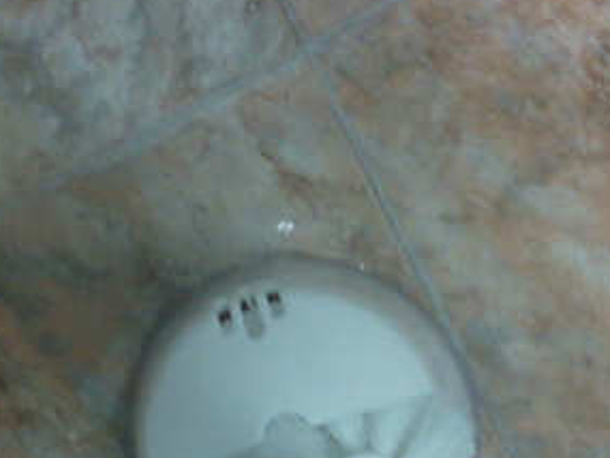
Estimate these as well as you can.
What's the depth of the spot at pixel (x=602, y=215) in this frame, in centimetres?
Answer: About 51.9 cm from the camera.
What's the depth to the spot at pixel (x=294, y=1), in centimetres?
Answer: Maybe 53.0 cm.
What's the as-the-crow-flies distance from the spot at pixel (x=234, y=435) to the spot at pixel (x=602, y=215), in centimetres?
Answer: The distance is about 22.6 cm.
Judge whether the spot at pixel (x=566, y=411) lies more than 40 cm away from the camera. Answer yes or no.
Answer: yes
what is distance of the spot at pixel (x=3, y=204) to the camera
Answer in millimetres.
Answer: It's 527 mm away.
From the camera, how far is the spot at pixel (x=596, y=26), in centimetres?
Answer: Looks like 52.6 cm.
